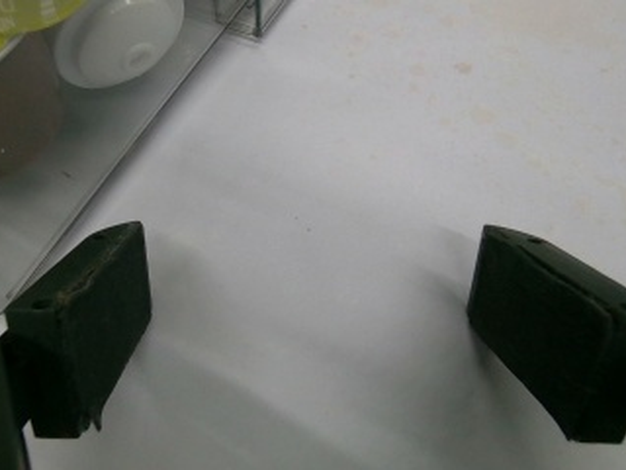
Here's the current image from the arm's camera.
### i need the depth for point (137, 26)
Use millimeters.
Maybe 102 mm.

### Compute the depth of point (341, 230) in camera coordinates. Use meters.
About 0.116 m.

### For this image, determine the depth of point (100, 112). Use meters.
0.126 m from the camera.

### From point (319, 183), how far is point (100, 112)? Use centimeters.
About 7.1 cm, straight-line.

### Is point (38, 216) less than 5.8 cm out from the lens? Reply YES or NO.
NO

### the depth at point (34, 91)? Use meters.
It's about 0.080 m away.

